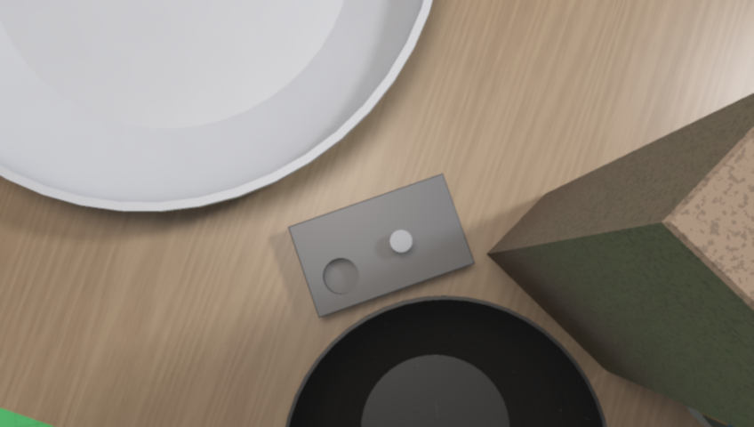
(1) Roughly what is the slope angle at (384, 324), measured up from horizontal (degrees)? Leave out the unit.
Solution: 65
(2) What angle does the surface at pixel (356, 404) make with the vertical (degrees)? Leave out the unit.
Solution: 47
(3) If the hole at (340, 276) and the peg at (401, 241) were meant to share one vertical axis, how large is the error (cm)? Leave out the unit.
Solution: 3
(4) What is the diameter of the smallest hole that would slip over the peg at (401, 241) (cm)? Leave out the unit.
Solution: 1
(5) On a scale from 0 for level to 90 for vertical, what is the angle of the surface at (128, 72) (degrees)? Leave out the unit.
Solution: 0
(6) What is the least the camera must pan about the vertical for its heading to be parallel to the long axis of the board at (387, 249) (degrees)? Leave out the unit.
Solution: 75
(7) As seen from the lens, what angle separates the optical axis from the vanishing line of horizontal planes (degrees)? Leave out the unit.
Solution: 86
